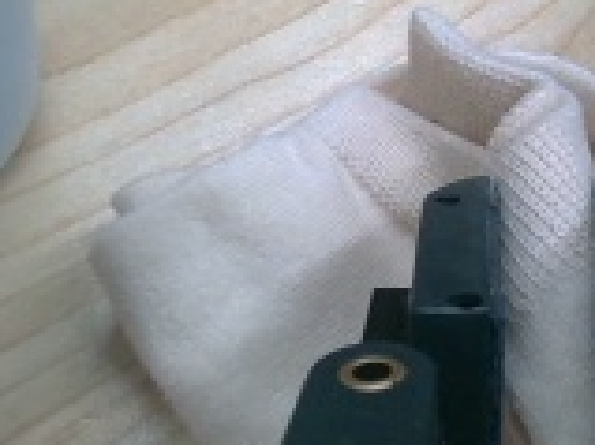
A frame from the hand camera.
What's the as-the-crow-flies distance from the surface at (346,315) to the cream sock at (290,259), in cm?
1.0 centimetres
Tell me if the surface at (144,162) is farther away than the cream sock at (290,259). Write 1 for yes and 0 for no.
1
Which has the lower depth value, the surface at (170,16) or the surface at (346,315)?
The surface at (346,315)
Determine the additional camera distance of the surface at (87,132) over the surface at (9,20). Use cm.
3.1 centimetres
